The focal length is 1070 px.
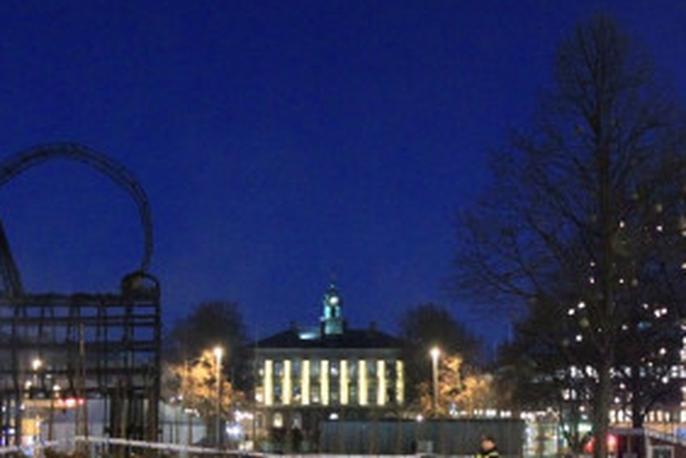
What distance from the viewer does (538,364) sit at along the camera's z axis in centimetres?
3943

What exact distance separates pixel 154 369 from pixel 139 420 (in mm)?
2260

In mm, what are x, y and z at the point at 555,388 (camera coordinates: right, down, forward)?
(8733, 6556, 43590)

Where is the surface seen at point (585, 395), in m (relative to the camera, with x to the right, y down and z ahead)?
(9.88, 6.82, 43.36)

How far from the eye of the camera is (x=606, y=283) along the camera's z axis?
30.7m

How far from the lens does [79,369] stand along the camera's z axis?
2337 centimetres

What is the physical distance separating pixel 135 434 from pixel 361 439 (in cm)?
976

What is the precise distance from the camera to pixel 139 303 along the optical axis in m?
25.0

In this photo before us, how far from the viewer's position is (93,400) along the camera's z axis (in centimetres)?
3150

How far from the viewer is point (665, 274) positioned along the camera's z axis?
110 ft

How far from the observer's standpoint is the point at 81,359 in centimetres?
2285

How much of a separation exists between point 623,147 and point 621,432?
10.8 metres

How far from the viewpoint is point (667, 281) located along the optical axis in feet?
111

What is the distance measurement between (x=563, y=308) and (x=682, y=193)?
191 inches

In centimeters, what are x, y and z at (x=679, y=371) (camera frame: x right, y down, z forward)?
(1223, 519, 3870)

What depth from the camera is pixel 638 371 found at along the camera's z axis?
35724 mm
